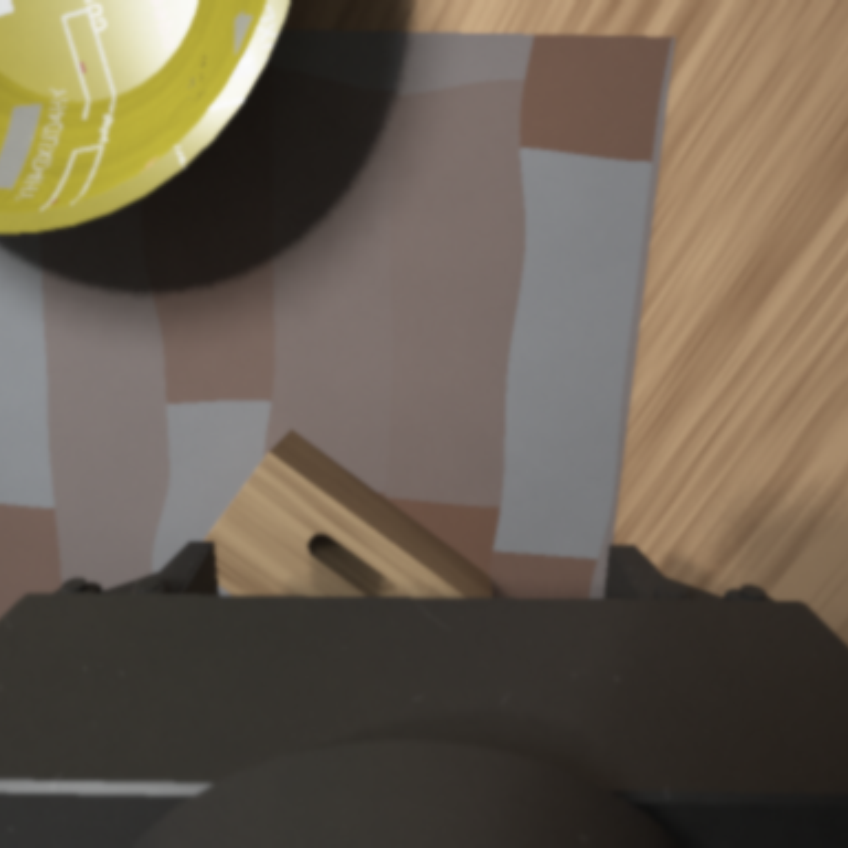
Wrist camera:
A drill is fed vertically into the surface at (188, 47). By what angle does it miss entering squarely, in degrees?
About 44°

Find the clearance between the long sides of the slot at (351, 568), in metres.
About 0.009 m

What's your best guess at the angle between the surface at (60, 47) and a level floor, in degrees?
About 0°

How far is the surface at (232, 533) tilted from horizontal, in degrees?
About 0°

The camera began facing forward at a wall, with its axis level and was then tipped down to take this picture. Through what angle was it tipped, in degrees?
About 77°

